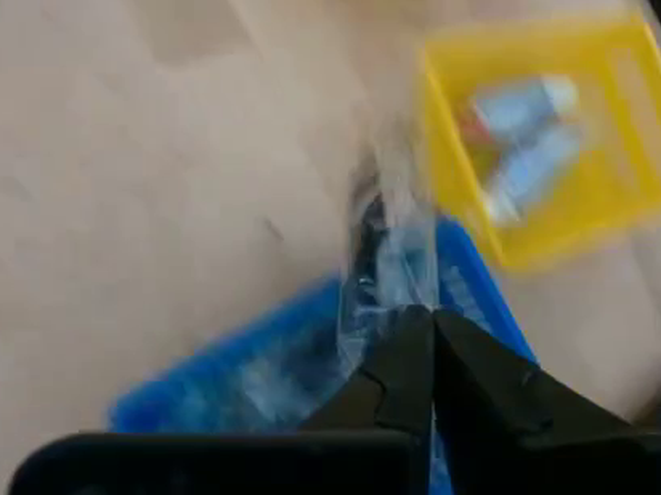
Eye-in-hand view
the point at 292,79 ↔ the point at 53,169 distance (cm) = 12
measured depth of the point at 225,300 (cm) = 25
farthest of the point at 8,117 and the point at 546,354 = point at 546,354
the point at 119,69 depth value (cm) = 26
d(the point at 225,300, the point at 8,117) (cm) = 12
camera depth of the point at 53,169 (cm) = 24
